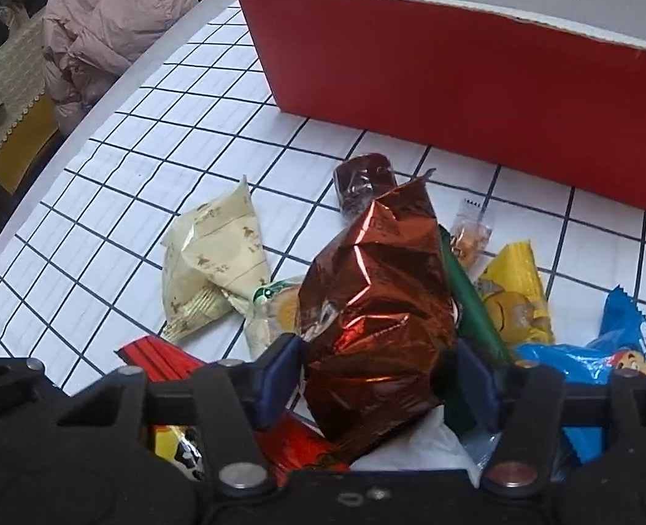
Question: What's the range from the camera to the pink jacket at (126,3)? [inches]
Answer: About 32.9 inches.

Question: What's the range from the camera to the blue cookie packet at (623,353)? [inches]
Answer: About 5.6 inches.

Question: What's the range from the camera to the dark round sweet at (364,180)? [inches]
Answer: About 9.6 inches.

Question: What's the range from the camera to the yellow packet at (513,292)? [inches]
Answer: About 6.9 inches.

